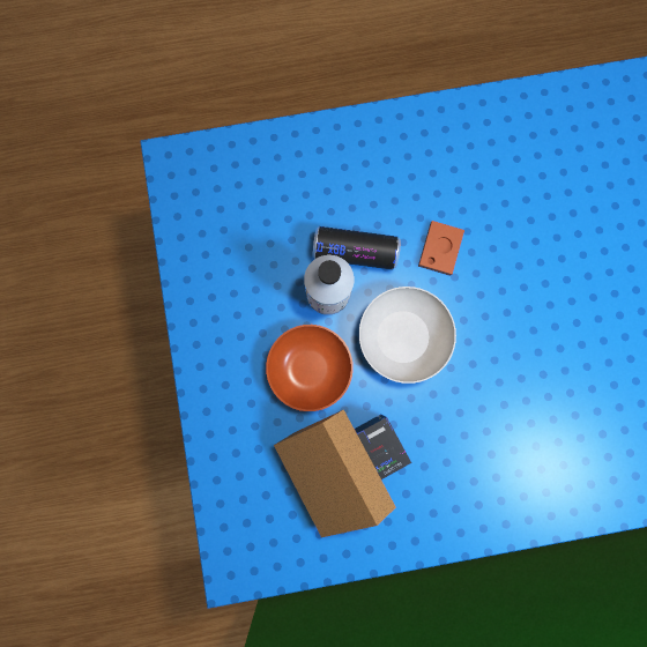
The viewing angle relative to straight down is 6°.
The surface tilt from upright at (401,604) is 0°.
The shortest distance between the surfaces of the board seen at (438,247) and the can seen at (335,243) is 1.5 in.
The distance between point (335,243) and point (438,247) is 6.9 in.
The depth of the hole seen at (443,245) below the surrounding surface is 0.2 in.
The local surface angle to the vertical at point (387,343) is 90°.
